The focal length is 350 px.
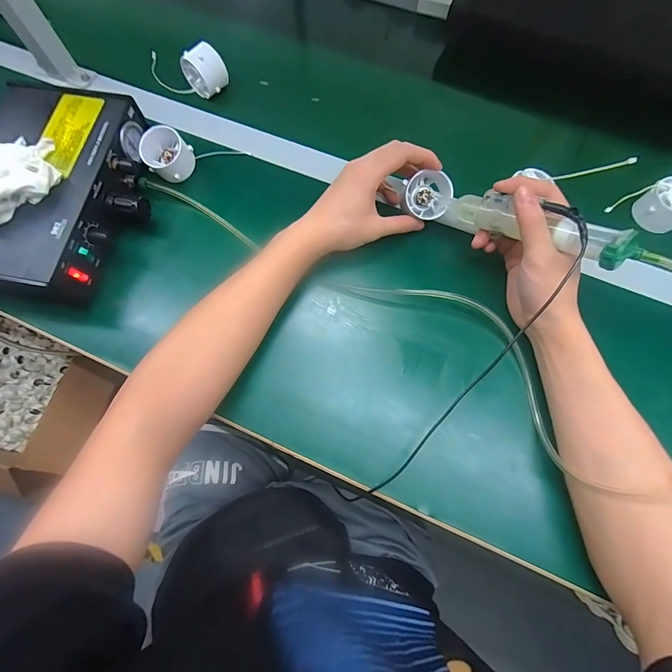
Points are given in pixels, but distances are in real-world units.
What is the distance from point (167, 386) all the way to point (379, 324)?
219 millimetres

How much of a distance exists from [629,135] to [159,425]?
0.722 metres

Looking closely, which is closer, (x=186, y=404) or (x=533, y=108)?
(x=186, y=404)

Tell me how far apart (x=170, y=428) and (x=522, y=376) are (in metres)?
0.333

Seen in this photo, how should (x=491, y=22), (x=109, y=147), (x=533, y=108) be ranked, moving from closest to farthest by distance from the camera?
1. (x=109, y=147)
2. (x=491, y=22)
3. (x=533, y=108)

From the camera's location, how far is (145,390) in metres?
0.301

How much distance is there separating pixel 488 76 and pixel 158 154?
1.675ft

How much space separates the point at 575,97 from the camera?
1.773 feet

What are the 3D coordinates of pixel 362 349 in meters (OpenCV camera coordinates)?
(0.029, 0.014, 0.384)

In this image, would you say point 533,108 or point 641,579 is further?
point 533,108

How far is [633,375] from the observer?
1.227ft

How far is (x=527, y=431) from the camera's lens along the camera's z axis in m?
0.345

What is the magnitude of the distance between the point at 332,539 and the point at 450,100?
690mm

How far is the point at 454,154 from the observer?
63.1cm

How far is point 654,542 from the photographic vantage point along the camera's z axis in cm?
25.3

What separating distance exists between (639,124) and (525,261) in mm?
410

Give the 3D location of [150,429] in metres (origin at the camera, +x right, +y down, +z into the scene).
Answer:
(-0.153, 0.077, 0.292)

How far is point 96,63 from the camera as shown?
76.8 cm

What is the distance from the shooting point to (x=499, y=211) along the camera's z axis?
12.94 inches

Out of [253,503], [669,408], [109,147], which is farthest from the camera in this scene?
[253,503]

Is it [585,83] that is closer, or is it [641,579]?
[641,579]

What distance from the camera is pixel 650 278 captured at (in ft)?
1.238

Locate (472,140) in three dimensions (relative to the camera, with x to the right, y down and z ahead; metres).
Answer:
(0.238, -0.340, 0.616)
